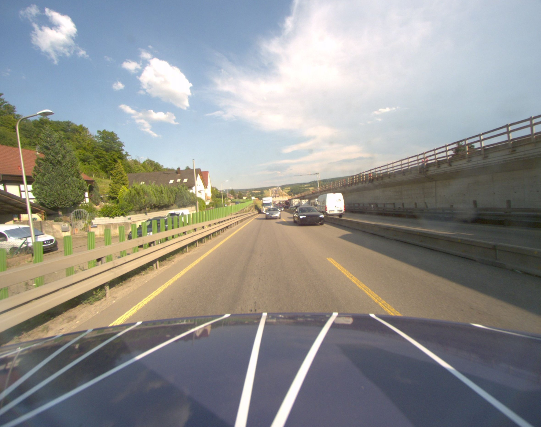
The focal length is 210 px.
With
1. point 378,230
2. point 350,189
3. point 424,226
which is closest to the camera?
point 378,230

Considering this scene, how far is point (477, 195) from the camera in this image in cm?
1658

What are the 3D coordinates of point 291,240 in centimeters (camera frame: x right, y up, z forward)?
(98, -126, 994)

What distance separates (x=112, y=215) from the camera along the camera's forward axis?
17915mm

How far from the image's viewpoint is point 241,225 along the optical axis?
62.1 ft

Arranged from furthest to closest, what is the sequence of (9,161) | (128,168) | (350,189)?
(128,168), (350,189), (9,161)

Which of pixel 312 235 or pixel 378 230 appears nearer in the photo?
pixel 378 230

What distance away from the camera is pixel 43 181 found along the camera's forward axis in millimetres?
16143

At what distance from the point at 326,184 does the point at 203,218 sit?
42.5 m

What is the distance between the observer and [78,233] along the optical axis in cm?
1809

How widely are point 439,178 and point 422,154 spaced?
269cm

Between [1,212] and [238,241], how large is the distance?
21.9 meters

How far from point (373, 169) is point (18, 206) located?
37.4m

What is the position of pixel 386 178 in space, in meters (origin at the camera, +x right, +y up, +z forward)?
(14.61, 4.41, 26.58)

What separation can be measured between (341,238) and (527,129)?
13.0 m

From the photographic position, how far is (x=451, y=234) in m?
9.97

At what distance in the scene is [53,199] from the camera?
16.2m

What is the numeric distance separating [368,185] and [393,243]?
1003 inches

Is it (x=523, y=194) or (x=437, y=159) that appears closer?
(x=523, y=194)

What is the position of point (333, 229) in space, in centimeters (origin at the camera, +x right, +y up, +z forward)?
(400, -104, 1337)

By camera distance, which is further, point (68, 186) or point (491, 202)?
point (68, 186)

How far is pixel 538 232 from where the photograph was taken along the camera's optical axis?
974cm

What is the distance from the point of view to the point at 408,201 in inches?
962
